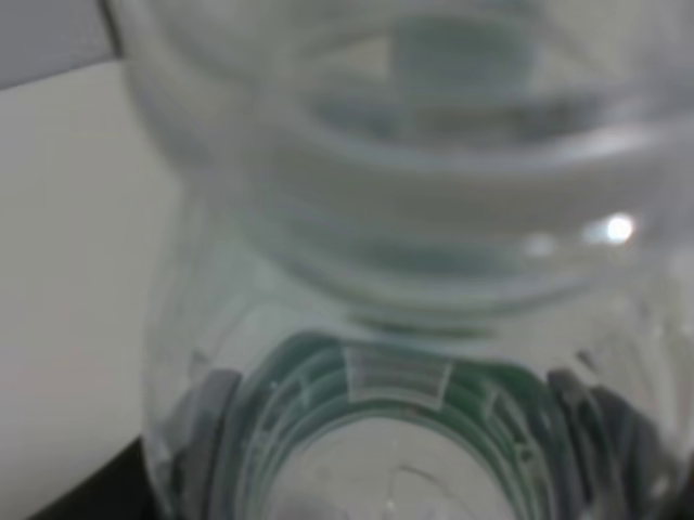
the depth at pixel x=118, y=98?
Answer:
24.7 centimetres
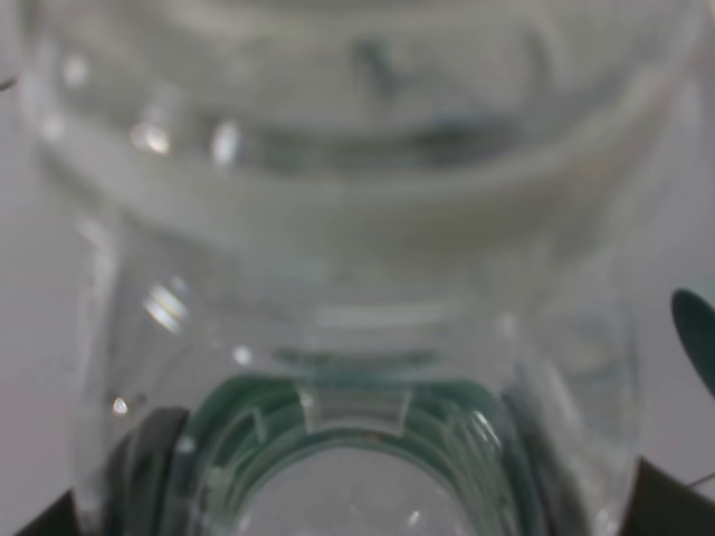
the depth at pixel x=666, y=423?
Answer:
38.6 centimetres
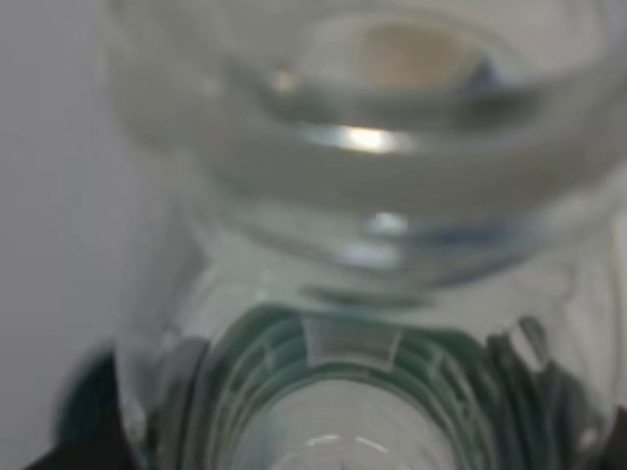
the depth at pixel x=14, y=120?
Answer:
29.1 centimetres
